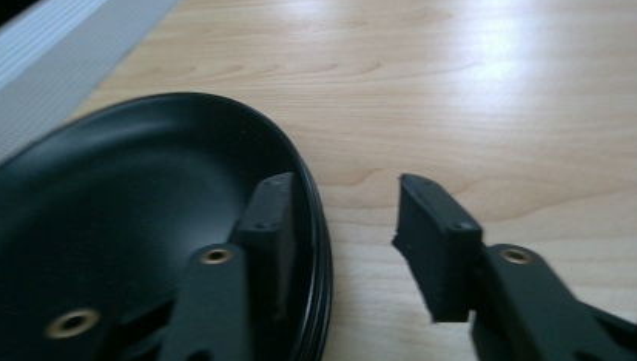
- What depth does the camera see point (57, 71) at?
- 0.368m
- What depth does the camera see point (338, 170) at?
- 0.196m
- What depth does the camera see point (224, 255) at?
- 0.071m
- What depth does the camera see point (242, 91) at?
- 0.264m
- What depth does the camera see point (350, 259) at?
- 0.162m
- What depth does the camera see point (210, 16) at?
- 0.363m
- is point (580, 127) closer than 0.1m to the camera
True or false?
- false
